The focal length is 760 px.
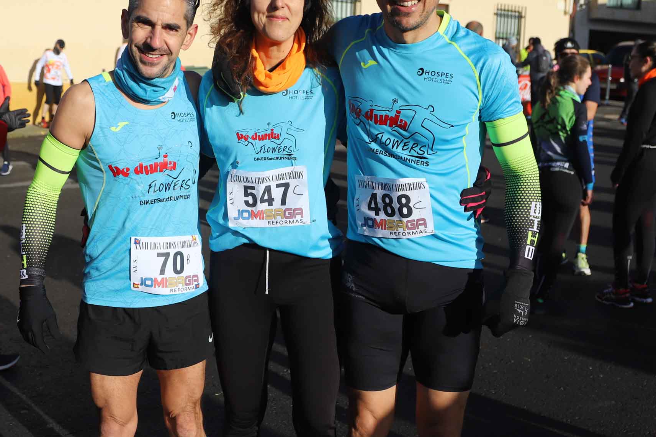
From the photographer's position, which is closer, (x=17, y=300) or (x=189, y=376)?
(x=189, y=376)

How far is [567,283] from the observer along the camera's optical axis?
6.57 meters

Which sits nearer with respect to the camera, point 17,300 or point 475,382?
point 475,382

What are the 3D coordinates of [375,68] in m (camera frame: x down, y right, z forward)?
(-0.49, 0.15, 2.48)

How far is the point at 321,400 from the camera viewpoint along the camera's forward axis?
2.56 metres

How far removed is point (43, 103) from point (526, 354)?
16088 mm

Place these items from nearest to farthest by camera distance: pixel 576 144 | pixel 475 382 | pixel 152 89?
pixel 152 89 → pixel 475 382 → pixel 576 144

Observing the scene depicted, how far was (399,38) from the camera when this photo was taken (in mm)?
2449

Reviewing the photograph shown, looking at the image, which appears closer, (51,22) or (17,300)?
(17,300)

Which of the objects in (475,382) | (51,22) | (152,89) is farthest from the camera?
(51,22)

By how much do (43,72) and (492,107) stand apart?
51.0ft

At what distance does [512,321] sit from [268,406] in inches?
83.4

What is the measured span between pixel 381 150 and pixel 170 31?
0.79 metres

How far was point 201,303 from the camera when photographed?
2.64 meters

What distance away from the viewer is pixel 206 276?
3.19m

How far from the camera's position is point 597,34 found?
37.6 meters

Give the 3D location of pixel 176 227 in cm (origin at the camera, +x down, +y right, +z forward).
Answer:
(3, -52, 256)

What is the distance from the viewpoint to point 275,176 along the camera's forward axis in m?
2.48

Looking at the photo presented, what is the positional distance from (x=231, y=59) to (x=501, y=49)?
878 millimetres

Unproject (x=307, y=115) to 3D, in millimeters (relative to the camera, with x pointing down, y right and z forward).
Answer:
(-339, -68, 2502)

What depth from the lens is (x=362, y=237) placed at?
99.9 inches

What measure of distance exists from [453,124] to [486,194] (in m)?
0.32

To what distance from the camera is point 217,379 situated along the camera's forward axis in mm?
4514
